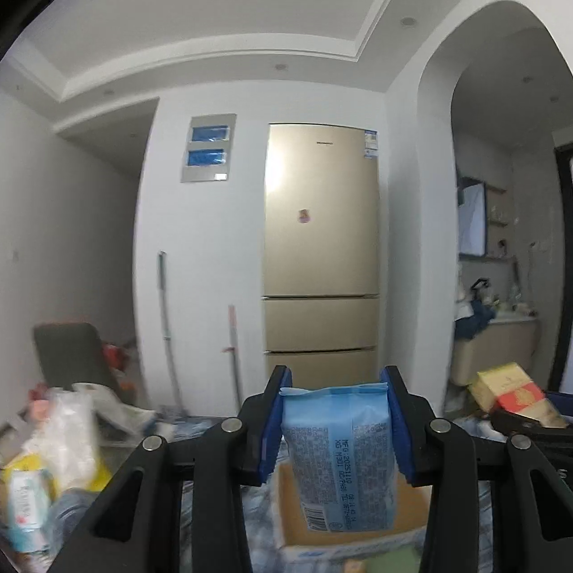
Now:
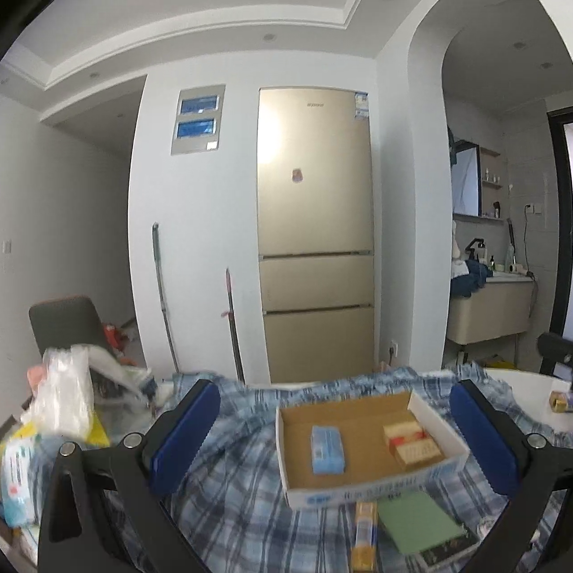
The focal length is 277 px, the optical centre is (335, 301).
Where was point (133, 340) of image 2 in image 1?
[135, 361]
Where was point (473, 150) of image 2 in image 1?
[480, 186]
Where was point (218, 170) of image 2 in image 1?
[226, 202]
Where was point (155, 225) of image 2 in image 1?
[161, 253]
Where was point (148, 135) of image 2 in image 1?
[158, 161]
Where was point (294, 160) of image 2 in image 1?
[302, 200]
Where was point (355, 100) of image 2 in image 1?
[365, 139]
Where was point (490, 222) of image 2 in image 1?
[495, 261]
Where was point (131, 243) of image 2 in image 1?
[137, 269]
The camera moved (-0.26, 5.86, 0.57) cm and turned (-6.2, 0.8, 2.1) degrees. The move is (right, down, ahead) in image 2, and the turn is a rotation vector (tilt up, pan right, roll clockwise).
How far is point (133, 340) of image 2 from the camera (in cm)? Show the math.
In image 1: (135, 361)
Lens distortion: too large to triangulate
Depth by eye ≈ 262.4 cm
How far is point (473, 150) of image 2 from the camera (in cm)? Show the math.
In image 1: (480, 186)
Lens distortion: too large to triangulate
Depth by eye ≈ 176.1 cm
